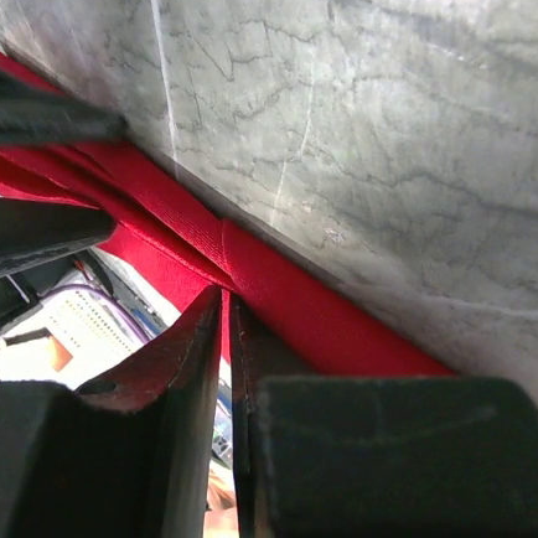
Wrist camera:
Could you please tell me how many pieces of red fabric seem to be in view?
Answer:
There appears to be one piece of red fabric.
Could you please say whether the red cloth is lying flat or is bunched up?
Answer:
The red cloth is bunched up and creased into folds.
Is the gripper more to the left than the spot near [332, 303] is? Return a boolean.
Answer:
True
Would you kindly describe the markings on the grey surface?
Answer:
The grey surface has a marble-like pattern of thin dark veins with a few pale streaks.
